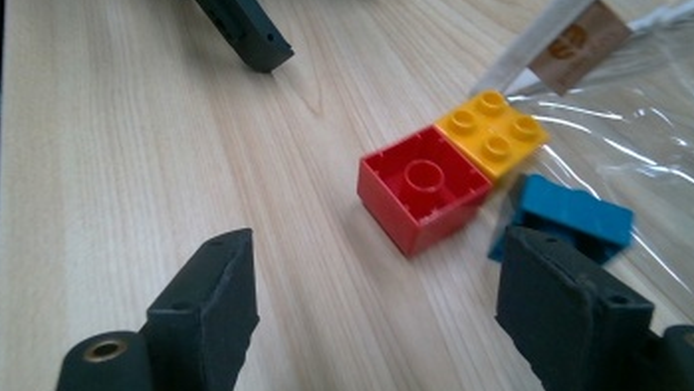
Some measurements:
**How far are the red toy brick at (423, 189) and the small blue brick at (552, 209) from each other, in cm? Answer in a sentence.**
Taking depth into account, the red toy brick at (423, 189) and the small blue brick at (552, 209) are 3.8 centimeters apart.

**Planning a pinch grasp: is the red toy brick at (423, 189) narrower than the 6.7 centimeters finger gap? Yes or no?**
Yes.

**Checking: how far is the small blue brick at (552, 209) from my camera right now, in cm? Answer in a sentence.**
The distance between the lens and the small blue brick at (552, 209) is 12.5 centimeters.

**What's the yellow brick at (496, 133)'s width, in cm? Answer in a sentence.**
The span of the yellow brick at (496, 133) from edge to edge is 3.0 centimeters.

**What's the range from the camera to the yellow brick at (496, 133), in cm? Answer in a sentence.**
The camera sees the yellow brick at (496, 133) at a depth of 15.6 centimeters.

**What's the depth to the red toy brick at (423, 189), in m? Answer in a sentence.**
The red toy brick at (423, 189) appears at a camera distance of 0.137 meters.

